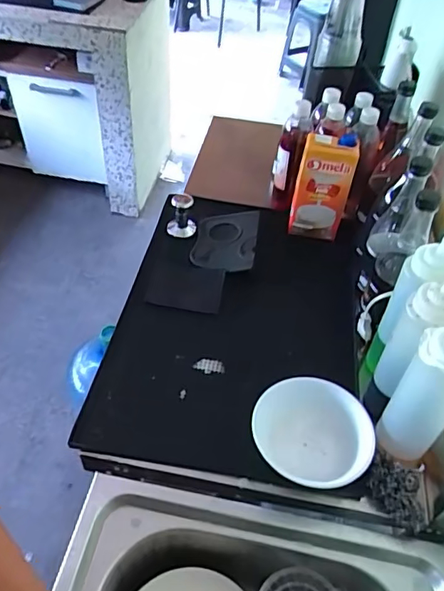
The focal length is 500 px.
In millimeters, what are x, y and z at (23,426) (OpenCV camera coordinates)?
(-651, 428, 1624)

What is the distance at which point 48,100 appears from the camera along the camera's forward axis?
221.1 cm

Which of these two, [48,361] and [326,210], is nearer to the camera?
[326,210]

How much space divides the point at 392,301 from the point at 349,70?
2.014ft

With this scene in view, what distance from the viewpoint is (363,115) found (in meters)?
0.93

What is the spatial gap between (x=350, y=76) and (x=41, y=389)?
135.2cm

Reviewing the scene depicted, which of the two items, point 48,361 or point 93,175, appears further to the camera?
point 93,175

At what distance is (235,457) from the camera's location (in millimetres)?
694

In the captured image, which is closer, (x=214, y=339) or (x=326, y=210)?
(x=214, y=339)

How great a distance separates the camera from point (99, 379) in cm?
75.5

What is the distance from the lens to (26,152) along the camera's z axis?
8.176ft

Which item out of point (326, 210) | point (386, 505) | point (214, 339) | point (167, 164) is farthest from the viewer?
point (167, 164)

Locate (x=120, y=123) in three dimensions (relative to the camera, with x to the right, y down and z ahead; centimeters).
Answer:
(-41.8, -70.5, 204.9)

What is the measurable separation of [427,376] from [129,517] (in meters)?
0.42

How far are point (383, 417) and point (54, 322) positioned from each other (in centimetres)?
147.4

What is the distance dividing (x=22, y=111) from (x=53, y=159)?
0.25 meters

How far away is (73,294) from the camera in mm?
1998

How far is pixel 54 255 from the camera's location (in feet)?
6.99

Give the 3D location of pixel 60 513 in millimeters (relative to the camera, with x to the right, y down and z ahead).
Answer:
(-466, 632, 1432)

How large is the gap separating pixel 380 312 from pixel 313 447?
25.3 cm

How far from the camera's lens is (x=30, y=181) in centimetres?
260.9

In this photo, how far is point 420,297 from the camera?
0.61 meters

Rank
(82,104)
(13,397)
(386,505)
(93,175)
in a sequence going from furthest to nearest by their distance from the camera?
(93,175), (82,104), (13,397), (386,505)
